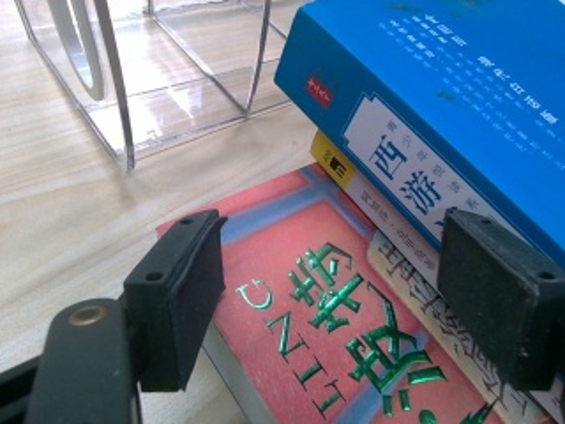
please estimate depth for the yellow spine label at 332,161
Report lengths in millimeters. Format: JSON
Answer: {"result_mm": 124}
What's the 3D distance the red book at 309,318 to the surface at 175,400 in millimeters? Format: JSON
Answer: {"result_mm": 68}
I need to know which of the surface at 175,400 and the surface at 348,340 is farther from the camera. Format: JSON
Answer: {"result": "surface at 175,400"}
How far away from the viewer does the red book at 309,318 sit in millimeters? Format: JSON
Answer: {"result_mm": 108}
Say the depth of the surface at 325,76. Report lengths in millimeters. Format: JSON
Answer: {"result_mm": 101}
